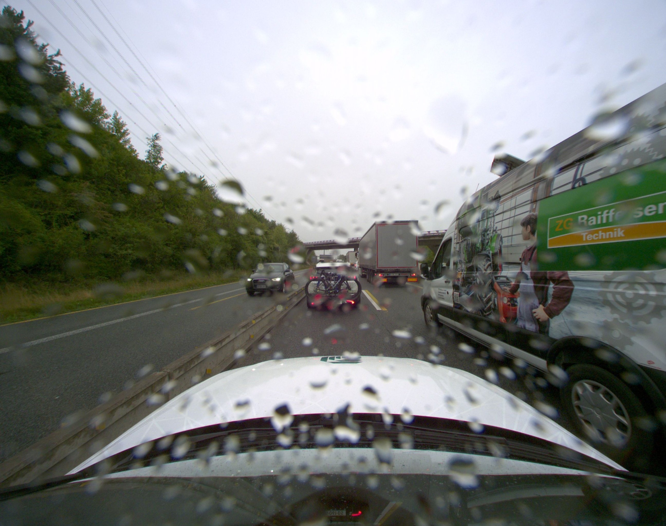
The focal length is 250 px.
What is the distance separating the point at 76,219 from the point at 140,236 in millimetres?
2956

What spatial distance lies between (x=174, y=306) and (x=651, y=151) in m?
11.3

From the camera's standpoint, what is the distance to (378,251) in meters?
14.6

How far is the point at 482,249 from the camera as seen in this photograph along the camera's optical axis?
11.5 ft

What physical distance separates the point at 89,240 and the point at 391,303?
58.0 ft

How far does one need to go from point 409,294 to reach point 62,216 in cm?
1696

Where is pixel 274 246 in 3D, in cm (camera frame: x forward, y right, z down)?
(4686, -1199, -280)

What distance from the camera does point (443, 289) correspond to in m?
4.96

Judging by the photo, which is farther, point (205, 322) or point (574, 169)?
point (205, 322)

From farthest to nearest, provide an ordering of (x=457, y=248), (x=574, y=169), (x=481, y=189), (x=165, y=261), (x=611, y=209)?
1. (x=165, y=261)
2. (x=457, y=248)
3. (x=481, y=189)
4. (x=574, y=169)
5. (x=611, y=209)

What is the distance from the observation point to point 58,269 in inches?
468

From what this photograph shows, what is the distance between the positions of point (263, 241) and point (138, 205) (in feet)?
80.7

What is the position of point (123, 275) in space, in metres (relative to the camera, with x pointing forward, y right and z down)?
(15.17, -13.02, 0.83)

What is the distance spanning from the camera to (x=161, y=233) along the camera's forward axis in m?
18.9

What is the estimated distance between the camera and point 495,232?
128 inches

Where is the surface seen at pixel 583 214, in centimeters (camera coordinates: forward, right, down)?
(207, 205, -39)

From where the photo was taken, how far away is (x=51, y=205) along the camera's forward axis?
12677mm

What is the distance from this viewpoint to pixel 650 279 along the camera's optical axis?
161 cm

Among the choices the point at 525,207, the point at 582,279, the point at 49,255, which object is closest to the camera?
the point at 582,279

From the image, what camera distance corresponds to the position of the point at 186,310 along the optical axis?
8204 millimetres

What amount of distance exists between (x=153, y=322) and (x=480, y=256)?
25.8 feet

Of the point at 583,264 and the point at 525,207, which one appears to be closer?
the point at 583,264

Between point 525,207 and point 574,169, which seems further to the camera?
point 525,207
